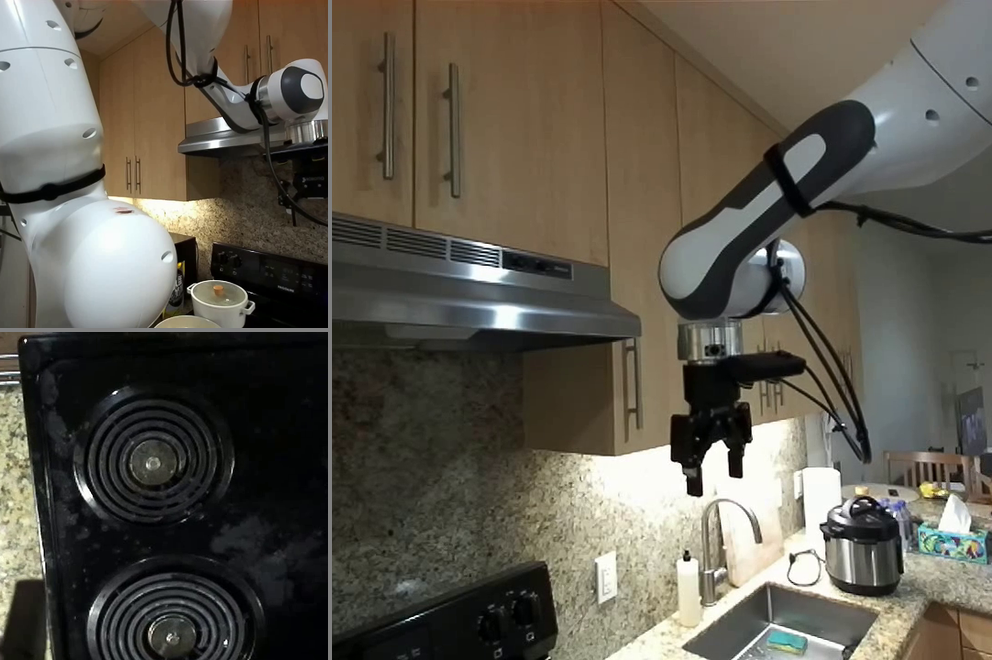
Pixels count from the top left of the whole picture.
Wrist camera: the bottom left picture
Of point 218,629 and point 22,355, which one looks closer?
point 22,355

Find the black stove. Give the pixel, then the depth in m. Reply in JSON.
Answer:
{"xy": [303, 417], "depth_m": 0.705}

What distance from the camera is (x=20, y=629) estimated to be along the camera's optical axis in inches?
4.91

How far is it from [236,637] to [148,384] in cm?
34.8

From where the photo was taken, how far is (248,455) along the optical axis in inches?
28.04

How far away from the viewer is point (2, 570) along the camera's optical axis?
79.0 cm

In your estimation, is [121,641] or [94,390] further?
[121,641]

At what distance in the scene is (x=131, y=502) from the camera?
712 millimetres

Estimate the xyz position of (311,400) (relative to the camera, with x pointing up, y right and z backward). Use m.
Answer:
(0.105, 0.163, -0.700)

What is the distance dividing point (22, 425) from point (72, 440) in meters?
0.086

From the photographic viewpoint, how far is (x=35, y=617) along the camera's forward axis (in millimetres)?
131

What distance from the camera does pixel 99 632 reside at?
764 mm

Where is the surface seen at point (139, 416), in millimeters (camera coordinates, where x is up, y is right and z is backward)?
(90, -30, -681)

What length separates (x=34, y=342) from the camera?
65.6 cm

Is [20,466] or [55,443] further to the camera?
[20,466]

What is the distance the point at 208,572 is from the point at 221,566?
0.67 inches

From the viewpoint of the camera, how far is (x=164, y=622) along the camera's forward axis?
0.766 metres

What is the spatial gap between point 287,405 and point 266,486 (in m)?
0.096
